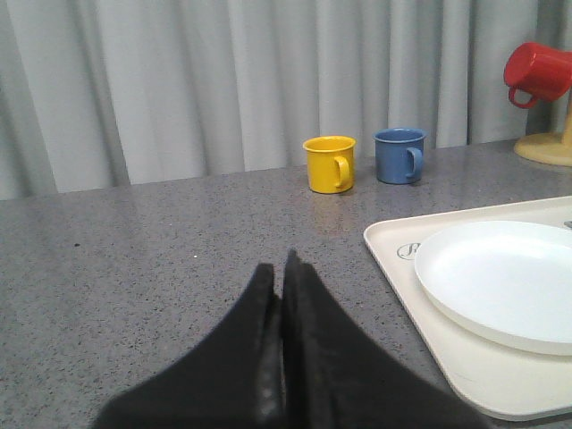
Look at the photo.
Find the distance between pixel (24,368) and the camera. -> 35.6 cm
I'm wondering how far pixel (24,368) is from pixel (106,105). -> 47.1 cm
Of pixel (166,296) and pixel (411,232), which one is farther from the camera? -> Pixel (411,232)
Which is closest to the camera between pixel (106,105) and pixel (187,253)? -> Pixel (187,253)
